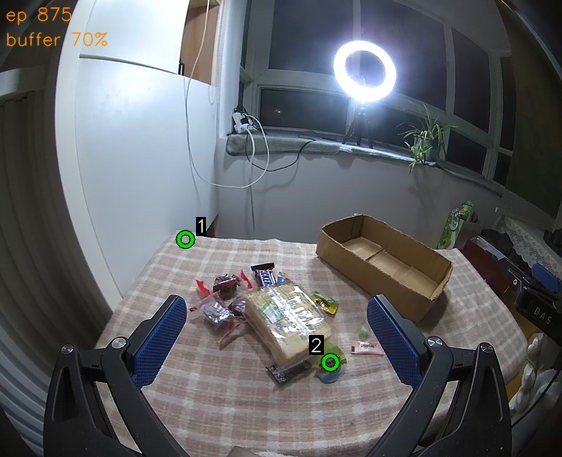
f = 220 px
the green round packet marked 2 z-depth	215 millimeters
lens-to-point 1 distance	455 millimeters
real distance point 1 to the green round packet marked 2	386 millimeters
